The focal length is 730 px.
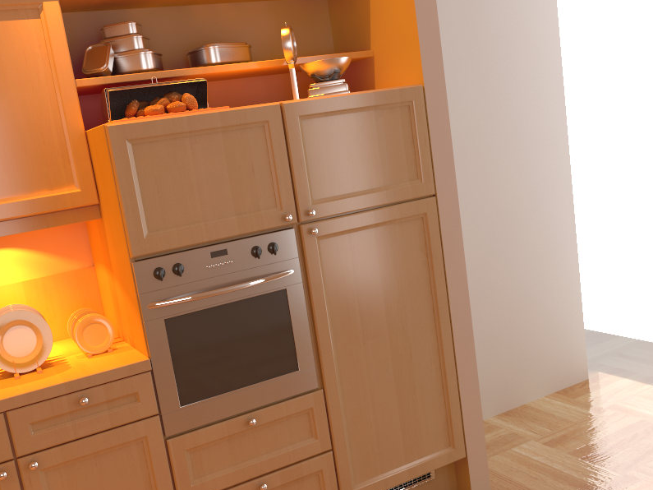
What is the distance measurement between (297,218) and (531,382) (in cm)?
203

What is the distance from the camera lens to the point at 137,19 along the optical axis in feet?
9.19

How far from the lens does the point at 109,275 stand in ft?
8.39

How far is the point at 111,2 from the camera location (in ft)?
8.64

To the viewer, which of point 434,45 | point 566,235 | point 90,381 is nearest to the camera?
point 90,381

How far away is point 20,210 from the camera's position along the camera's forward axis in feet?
7.61

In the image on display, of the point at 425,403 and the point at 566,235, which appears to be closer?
the point at 425,403

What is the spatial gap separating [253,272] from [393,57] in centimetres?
105

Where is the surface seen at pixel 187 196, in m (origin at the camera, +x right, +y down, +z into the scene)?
(-0.45, -0.15, 2.33)

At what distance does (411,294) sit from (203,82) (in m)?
1.09

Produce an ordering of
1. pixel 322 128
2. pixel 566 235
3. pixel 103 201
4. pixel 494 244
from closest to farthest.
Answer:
1. pixel 103 201
2. pixel 322 128
3. pixel 494 244
4. pixel 566 235

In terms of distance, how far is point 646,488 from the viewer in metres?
2.94

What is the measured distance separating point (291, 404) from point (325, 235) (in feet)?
2.00

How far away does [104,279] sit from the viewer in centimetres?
265

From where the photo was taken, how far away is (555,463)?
324 centimetres

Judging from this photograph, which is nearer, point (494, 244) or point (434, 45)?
point (434, 45)

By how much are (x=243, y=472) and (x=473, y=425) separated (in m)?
1.02

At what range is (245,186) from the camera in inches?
95.5

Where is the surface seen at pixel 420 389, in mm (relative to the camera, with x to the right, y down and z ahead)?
(365, 562, 2840)

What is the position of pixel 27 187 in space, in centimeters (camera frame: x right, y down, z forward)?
(-97, -19, 234)

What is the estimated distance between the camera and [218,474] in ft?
7.98

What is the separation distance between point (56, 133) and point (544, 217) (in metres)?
2.57

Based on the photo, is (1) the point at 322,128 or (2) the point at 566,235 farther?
(2) the point at 566,235
